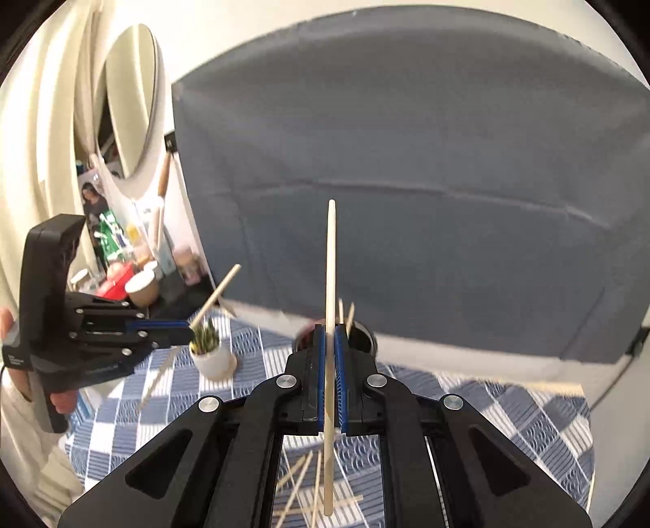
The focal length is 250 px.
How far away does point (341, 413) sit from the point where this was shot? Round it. 7 centimetres
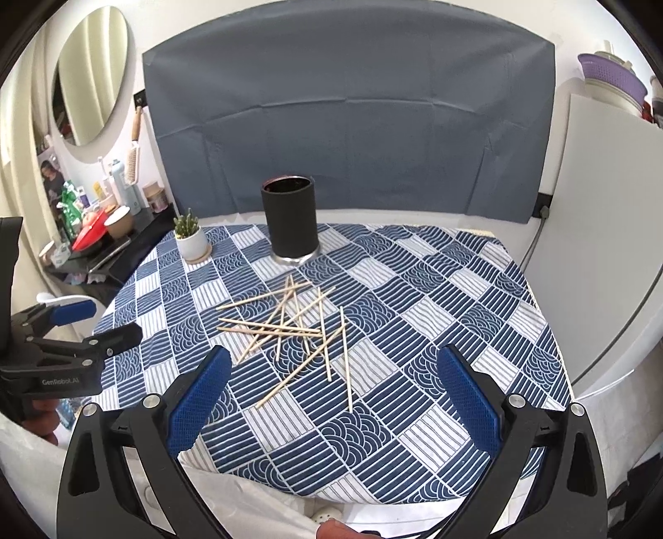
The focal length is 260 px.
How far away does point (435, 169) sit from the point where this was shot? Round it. 59 centimetres
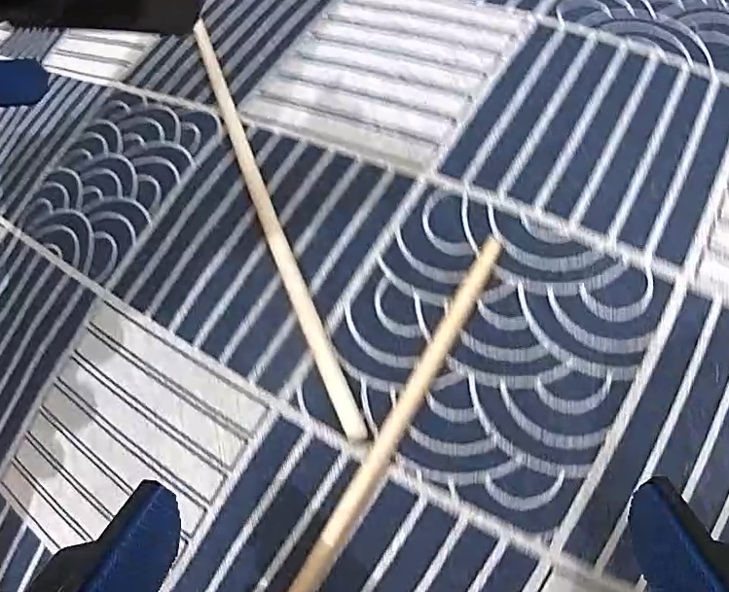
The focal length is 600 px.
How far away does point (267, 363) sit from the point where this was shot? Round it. 15 centimetres
